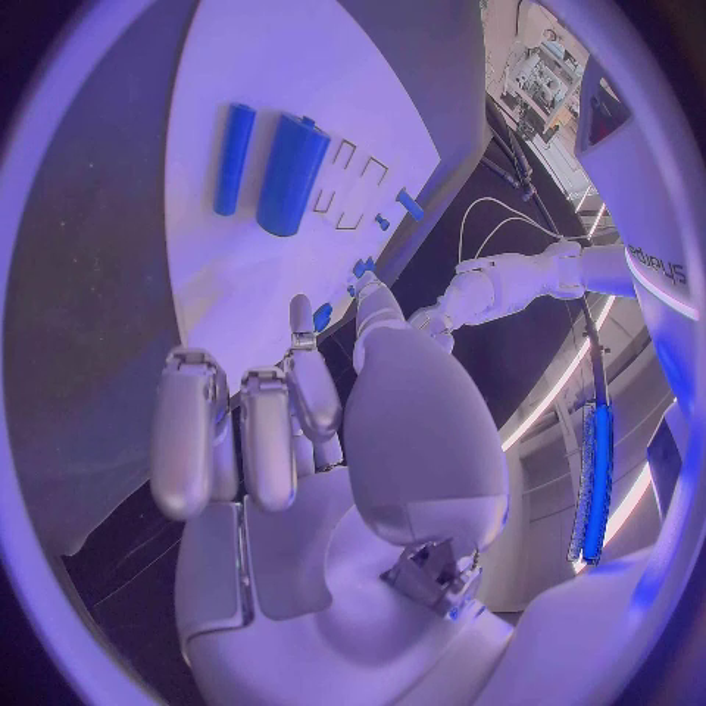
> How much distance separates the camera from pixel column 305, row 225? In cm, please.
About 17.8 centimetres
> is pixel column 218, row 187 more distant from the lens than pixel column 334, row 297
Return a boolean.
False
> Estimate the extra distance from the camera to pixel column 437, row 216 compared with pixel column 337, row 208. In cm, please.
About 42.4 centimetres
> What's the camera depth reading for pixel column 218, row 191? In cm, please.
About 8.4 centimetres
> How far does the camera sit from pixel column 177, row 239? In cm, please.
About 8.9 centimetres
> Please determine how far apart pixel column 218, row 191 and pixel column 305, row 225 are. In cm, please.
About 10.3 centimetres
